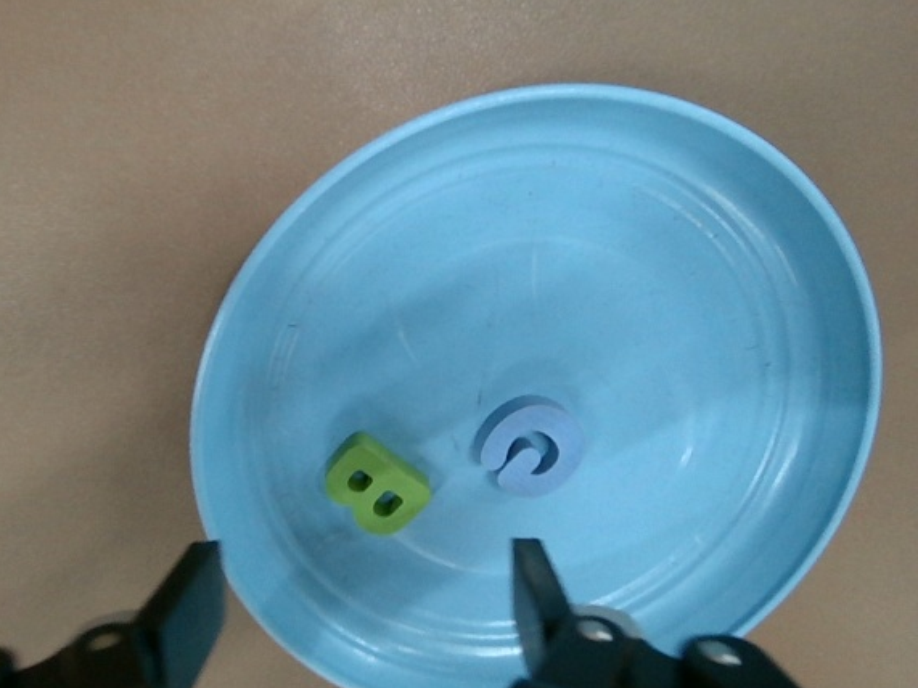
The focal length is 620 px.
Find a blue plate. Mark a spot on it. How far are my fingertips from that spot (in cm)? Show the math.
Where the fingertips would meet: pixel (366, 561), depth ≈ 16.4 cm
Blue plate: pixel (692, 237), depth ≈ 18.0 cm
Ahead = object depth - fingertip depth = 18.0 - 16.4 = 1.6 cm
Right of the fingertips ≈ 9.3 cm
Down from the fingertips ≈ -8.8 cm
Distance = √(ahead² + right² + down²) = √(1.6² + 9.3² + (-8.8)²) = 12.9 cm
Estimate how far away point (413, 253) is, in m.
0.176
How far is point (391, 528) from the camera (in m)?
0.195
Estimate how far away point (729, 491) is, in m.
0.207
